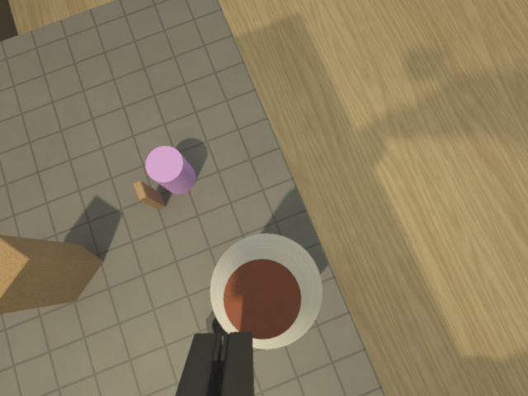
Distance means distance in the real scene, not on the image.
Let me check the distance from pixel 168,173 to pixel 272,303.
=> 184 millimeters
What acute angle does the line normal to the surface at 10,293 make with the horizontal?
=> 0 degrees
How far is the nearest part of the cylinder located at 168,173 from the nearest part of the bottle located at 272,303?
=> 81 millimeters
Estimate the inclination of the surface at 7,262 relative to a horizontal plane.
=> 0 degrees
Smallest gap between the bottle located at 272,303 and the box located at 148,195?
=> 87 millimeters
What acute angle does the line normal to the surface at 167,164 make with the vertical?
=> 0 degrees
